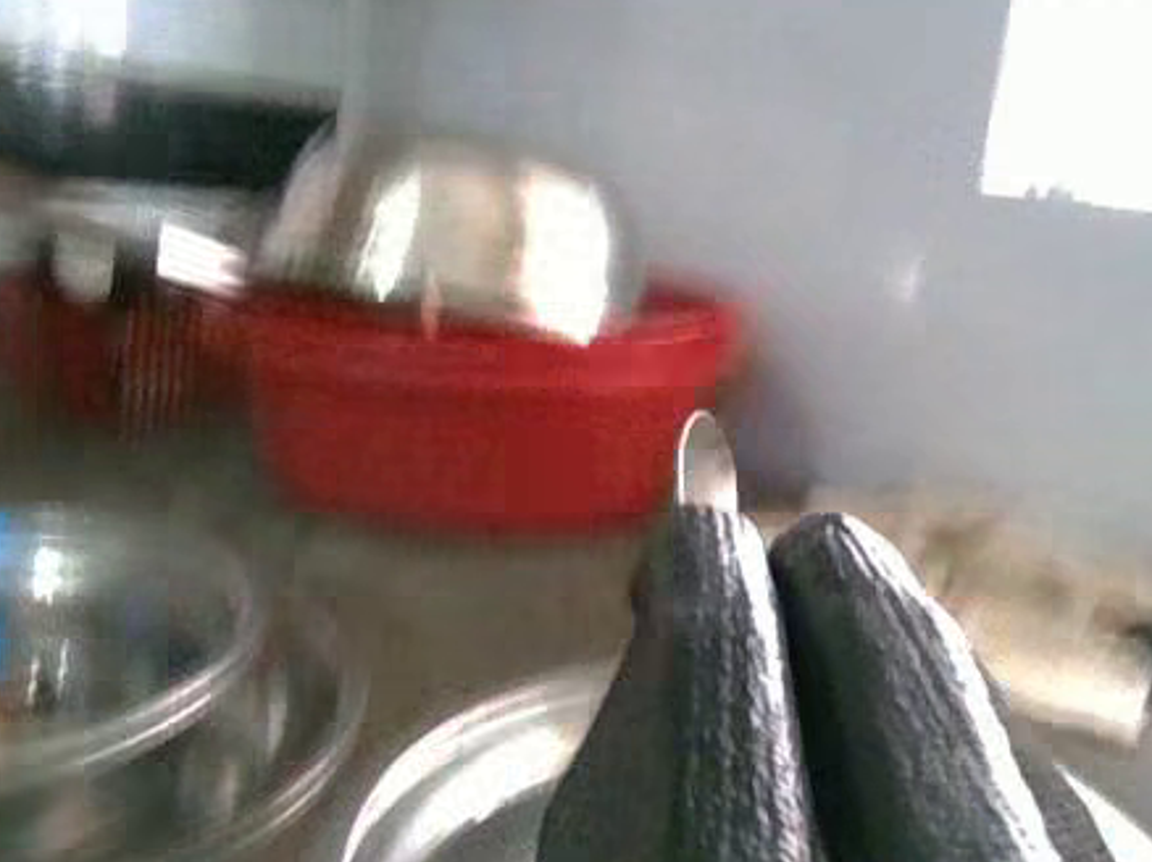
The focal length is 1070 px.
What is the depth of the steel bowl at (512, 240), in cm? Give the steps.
True size ≈ 16.8 cm
Opposite edges: (284, 196), (638, 265)
Size in the image = √((638 − 284)² + (265 − 196)²) = 361 px
Distance from the camera = focal length × true size ÷ size in the image = 1070 × 16.8 ÷ 361 = 49.8 cm
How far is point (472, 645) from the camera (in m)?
0.389
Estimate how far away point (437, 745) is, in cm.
22.1
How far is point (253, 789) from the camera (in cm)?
24.6
